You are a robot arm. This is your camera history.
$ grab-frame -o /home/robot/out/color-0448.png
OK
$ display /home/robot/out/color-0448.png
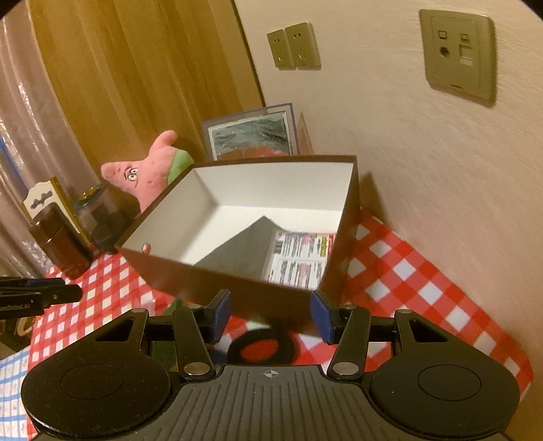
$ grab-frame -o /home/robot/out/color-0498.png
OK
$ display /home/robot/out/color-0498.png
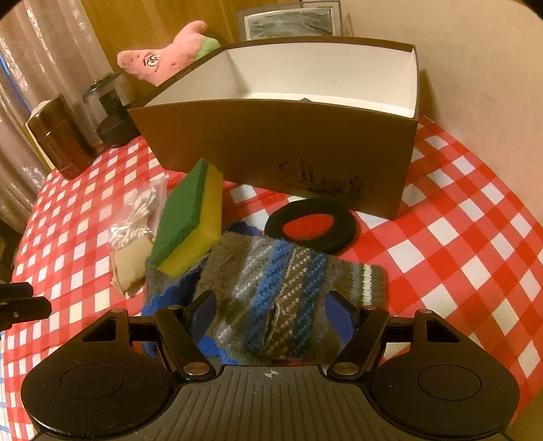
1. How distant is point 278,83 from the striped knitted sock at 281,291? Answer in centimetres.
39.8 cm
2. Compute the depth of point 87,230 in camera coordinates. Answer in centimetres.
33.6 cm
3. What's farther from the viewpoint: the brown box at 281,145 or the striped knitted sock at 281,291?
The brown box
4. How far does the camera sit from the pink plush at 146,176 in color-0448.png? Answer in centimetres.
51.7 cm
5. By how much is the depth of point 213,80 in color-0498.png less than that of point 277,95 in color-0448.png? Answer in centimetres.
16.8 cm
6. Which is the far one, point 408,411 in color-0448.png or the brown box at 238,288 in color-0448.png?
The brown box at 238,288 in color-0448.png
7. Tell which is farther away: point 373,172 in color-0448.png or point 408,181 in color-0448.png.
Point 373,172 in color-0448.png
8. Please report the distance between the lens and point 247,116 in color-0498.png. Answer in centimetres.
20.8 cm
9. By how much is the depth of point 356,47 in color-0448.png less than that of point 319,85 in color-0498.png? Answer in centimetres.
12.0 cm
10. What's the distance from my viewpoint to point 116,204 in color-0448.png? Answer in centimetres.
54.1 cm
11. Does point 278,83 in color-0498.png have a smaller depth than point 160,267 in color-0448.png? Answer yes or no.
No
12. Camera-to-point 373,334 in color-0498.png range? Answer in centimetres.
7.3 cm
